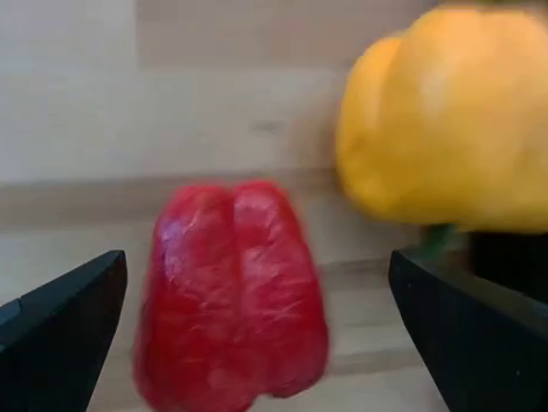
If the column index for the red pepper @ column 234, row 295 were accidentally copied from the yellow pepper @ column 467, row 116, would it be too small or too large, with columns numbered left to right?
too large
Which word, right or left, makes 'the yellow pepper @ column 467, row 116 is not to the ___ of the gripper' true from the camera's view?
left
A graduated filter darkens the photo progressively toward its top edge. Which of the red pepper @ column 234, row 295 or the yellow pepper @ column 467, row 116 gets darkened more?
the yellow pepper
